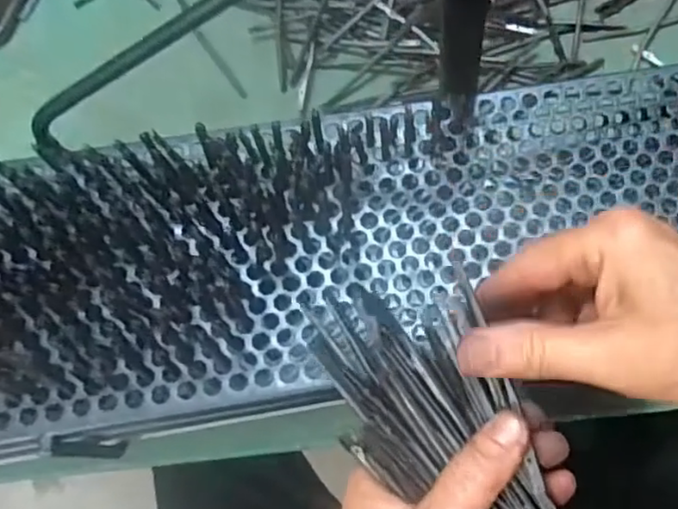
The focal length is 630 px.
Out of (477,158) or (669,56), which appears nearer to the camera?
(477,158)

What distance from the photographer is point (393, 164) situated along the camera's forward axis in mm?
327

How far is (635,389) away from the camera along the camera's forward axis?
0.680 feet

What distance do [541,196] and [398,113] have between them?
8.8 cm

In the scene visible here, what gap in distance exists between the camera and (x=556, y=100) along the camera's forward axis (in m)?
0.32

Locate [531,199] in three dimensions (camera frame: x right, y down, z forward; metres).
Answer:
(0.100, -0.028, 0.311)

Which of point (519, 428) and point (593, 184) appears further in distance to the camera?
point (593, 184)

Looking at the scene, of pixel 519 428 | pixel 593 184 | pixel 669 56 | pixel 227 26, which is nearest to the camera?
pixel 519 428

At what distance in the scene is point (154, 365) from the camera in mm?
311

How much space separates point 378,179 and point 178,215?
10.0 centimetres

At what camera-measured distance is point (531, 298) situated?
24.4 centimetres

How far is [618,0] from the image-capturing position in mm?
431

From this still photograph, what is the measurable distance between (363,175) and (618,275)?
0.15 metres

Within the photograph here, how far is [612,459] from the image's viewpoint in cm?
41.9

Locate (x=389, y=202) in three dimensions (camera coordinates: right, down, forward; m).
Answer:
(0.028, -0.026, 0.322)

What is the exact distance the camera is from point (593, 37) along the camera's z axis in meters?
0.42

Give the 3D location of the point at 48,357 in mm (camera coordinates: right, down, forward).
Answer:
(-130, 48, 320)

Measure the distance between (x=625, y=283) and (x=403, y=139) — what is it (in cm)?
15.3

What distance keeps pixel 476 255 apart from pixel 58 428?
0.686 feet

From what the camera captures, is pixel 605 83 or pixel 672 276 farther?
pixel 605 83

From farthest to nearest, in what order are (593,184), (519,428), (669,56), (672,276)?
(669,56)
(593,184)
(519,428)
(672,276)

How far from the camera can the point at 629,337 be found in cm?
20.7
